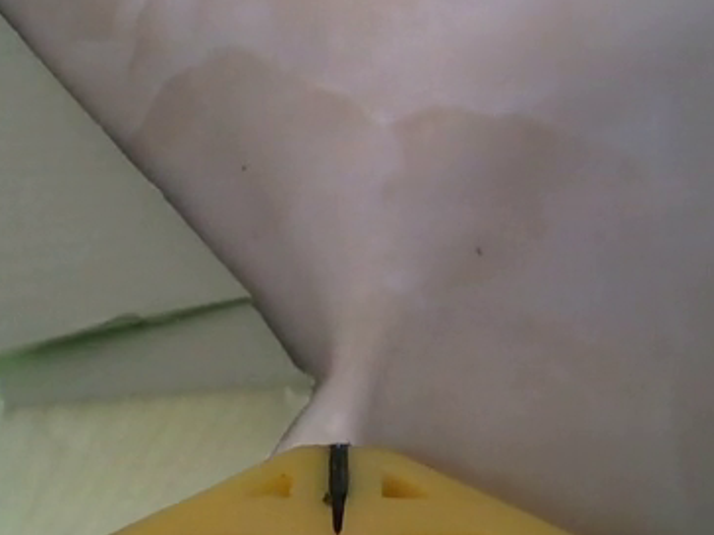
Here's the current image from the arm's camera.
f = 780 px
depth of the surface at <154, 235> (millimetres): 100
depth at the surface at <156, 280> (millimetres): 93
Euclidean the surface at <612, 95>–the surface at <388, 213> (millimetres): 29
closer one (the surface at <299, 429>, the surface at <612, 95>): surface at <612, 95>
